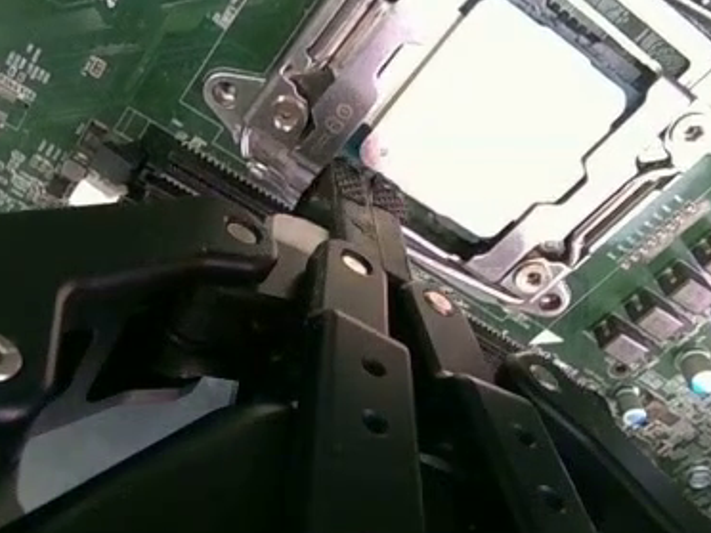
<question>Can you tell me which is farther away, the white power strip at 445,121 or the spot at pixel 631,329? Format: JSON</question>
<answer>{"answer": null}</answer>
<question>How much distance separates the camera from the spot at pixel 199,134? (Unit: centimeters) Format: JSON</question>
<answer>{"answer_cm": 16.3}</answer>
<question>Point to the cpu, then give the depth in centimeters. Format: JSON</question>
<answer>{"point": [511, 113], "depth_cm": 15.4}</answer>
